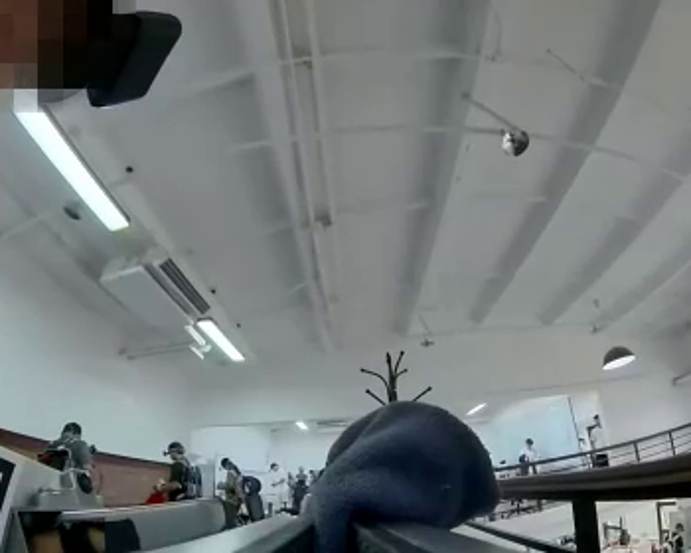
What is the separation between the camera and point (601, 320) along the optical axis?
5.08m

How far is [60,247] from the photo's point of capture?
2.99 meters

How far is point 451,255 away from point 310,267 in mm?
2046

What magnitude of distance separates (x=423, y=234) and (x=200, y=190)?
9.033ft

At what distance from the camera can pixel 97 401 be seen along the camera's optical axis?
3336 mm

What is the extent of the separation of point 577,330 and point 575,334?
0.16 meters

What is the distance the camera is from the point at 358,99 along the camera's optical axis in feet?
8.91

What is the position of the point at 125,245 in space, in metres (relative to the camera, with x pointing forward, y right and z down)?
(3.224, -2.620, -0.519)

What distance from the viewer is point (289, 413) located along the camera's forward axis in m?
5.14

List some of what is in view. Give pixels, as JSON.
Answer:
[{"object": "cloth", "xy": [391, 463]}]

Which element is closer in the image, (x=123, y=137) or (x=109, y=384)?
(x=123, y=137)

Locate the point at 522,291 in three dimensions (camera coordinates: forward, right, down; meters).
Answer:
(4.960, 3.085, 0.120)

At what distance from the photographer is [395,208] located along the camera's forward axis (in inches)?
145.89

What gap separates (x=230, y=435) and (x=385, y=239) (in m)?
4.68

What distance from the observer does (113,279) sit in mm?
2926

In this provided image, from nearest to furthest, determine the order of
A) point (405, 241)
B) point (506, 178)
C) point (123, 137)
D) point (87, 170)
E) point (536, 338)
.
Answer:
point (87, 170)
point (123, 137)
point (506, 178)
point (405, 241)
point (536, 338)

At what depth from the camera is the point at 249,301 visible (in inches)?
180.82

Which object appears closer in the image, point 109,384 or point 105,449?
point 105,449
